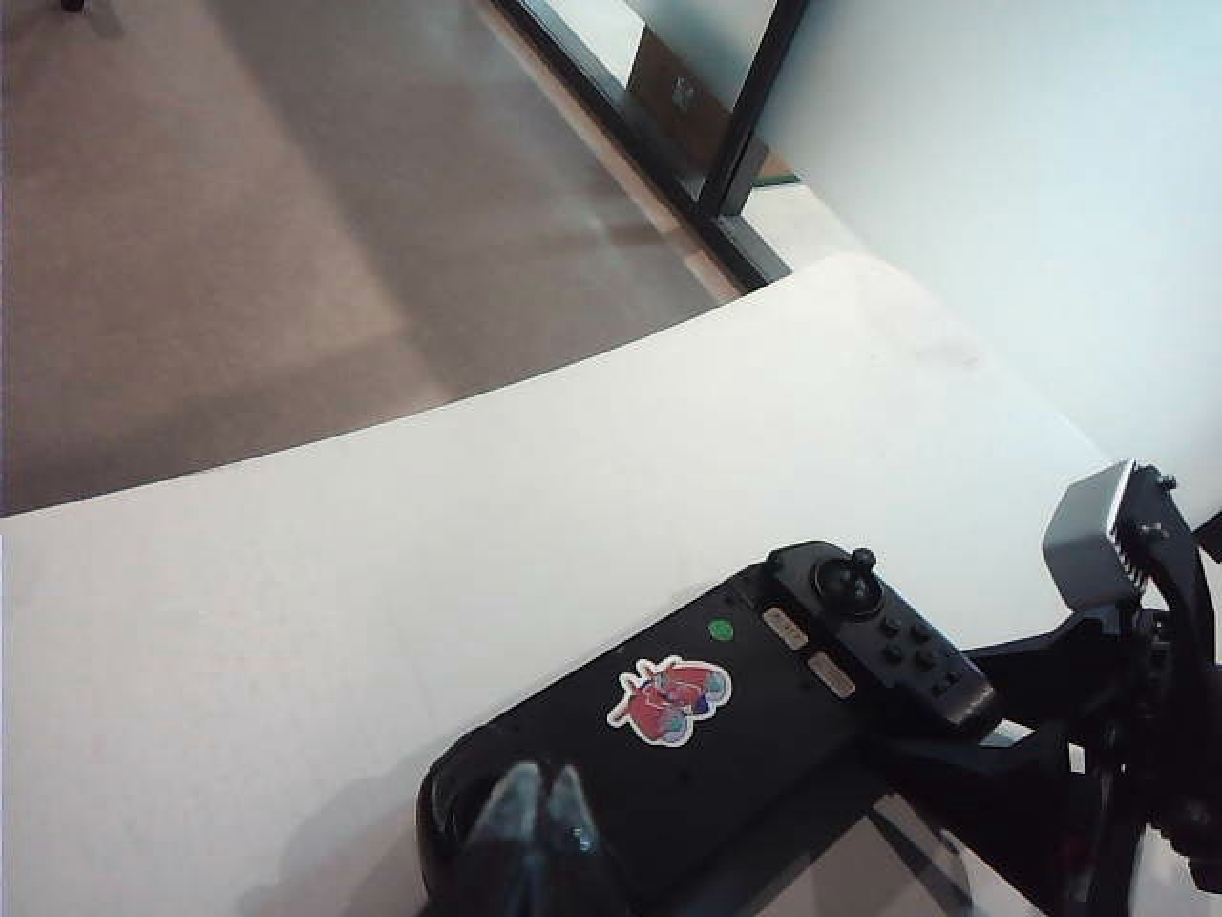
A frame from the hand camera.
> How wide does the hand have to open to take the red sticker?
0.036m
